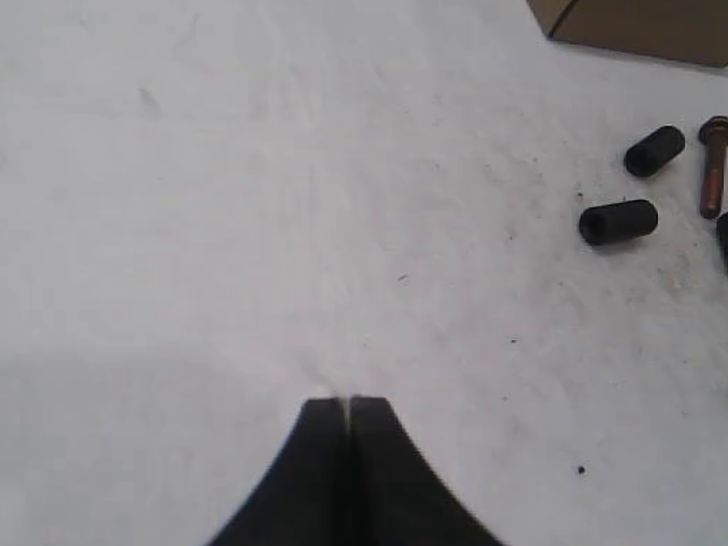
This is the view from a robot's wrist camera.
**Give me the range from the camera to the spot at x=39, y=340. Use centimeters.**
20 centimeters

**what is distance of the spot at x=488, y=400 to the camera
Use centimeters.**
26 centimeters

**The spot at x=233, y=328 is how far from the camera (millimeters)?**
232 millimeters

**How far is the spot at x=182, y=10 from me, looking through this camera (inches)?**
12 inches

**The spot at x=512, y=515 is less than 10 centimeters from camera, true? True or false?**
False

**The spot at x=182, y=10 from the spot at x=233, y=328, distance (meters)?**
0.16 meters

